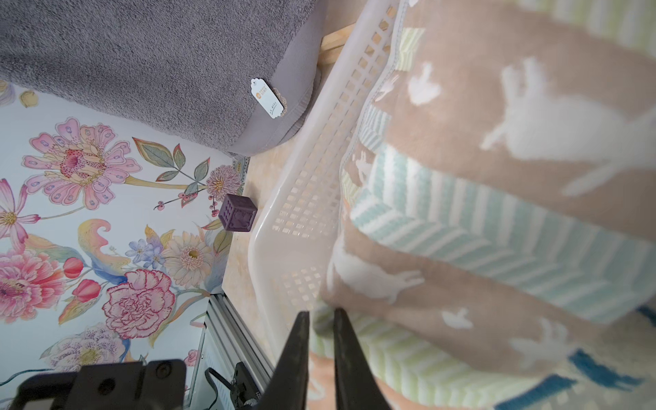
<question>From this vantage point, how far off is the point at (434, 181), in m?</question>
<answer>I'd estimate 0.060 metres.</answer>
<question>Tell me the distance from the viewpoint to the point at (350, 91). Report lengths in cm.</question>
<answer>It's 21.0 centimetres away.</answer>
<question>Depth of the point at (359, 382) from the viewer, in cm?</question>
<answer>Looks like 6.0 centimetres.</answer>
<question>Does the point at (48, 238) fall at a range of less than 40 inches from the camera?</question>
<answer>yes</answer>
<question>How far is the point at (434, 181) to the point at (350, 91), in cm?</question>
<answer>Around 17.4 centimetres.</answer>
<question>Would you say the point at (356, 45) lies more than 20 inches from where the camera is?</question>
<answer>no</answer>
